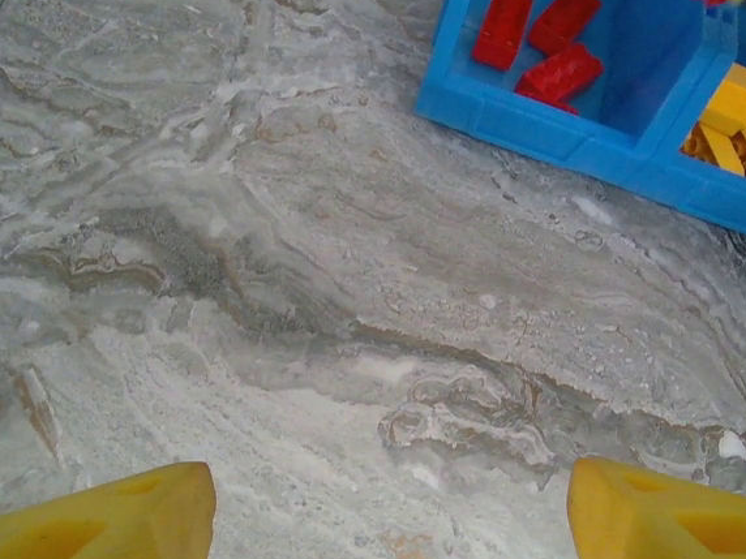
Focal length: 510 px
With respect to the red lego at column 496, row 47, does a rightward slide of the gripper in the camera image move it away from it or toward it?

toward it

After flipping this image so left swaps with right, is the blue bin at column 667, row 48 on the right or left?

left

